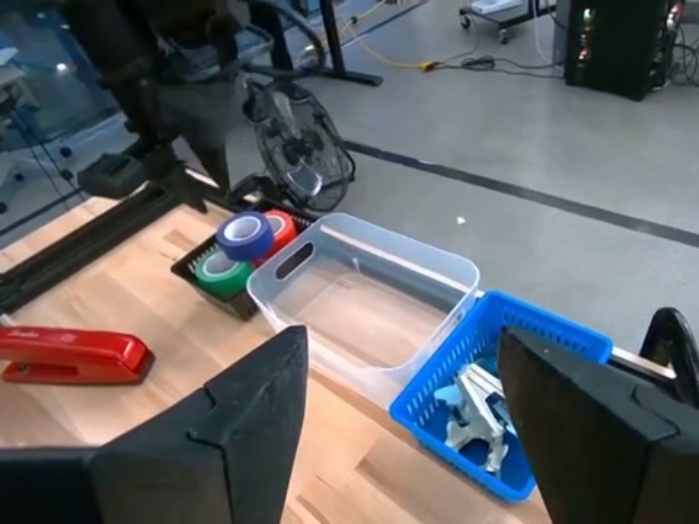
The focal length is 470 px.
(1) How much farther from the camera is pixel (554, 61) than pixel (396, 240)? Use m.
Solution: 2.53 m
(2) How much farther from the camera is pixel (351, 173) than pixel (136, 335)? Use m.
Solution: 1.70 m
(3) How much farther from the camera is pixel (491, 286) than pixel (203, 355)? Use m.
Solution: 1.15 m
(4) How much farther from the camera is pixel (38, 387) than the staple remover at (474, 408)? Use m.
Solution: 0.17 m
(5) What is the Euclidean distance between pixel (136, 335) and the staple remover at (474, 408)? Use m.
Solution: 0.40 m
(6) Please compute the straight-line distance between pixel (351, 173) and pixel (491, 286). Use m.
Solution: 0.93 m
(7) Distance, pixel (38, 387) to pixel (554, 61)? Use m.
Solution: 3.33 m
